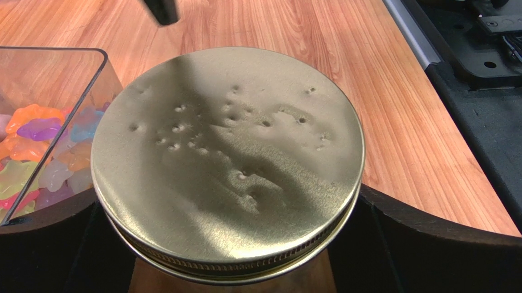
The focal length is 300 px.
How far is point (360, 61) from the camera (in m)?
0.204
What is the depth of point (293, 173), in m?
0.078
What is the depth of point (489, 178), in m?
0.146
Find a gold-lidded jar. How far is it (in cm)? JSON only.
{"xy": [228, 148], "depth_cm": 8.3}
